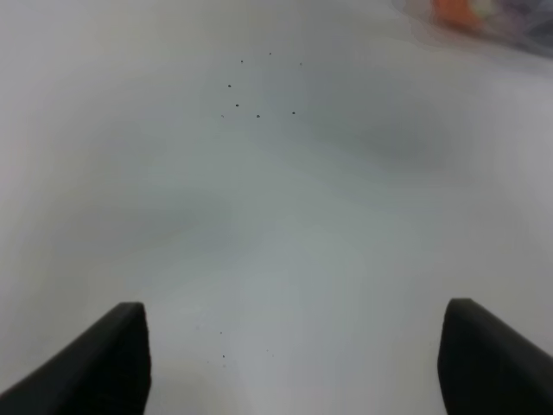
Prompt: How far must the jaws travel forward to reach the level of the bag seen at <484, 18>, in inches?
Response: 13.1 inches

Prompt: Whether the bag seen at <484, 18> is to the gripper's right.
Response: yes

